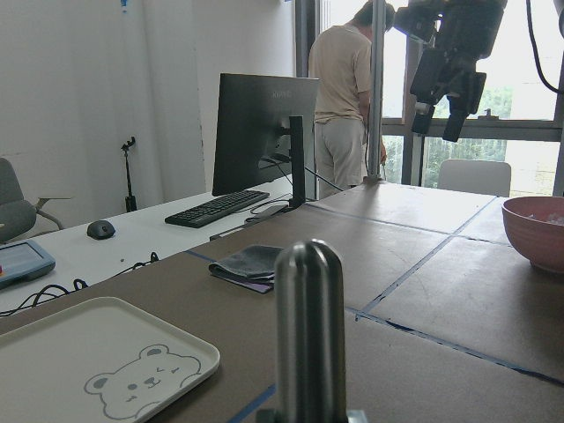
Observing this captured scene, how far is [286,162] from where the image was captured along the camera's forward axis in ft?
4.41

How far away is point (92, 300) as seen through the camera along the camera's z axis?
60.4 centimetres

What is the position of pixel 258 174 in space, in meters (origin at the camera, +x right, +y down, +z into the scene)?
(-0.071, -0.117, 1.229)

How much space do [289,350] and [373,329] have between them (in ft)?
1.52

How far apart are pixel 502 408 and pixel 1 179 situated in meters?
2.39

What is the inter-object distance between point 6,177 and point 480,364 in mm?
2361

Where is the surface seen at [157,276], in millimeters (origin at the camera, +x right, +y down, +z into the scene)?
(-218, 109, 714)

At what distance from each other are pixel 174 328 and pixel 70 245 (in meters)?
0.78

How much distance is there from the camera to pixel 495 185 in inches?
82.55

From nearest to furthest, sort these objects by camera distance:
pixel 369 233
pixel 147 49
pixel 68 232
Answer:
pixel 369 233 → pixel 68 232 → pixel 147 49

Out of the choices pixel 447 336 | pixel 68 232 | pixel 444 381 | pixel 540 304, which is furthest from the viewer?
pixel 68 232

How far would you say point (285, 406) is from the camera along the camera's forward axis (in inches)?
4.06

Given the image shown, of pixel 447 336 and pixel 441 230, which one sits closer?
pixel 447 336

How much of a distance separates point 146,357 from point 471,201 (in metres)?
0.97

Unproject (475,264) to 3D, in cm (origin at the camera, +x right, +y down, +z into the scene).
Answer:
(34.1, 9.0, 72.3)

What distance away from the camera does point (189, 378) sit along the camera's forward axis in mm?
448

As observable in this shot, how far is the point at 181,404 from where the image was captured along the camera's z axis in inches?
16.27

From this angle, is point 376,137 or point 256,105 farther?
point 376,137

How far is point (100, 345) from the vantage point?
0.52m

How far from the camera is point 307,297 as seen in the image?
4.12 inches

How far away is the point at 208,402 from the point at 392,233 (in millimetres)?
593

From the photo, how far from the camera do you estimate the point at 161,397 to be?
0.42 metres

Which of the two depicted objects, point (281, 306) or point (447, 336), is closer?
point (281, 306)
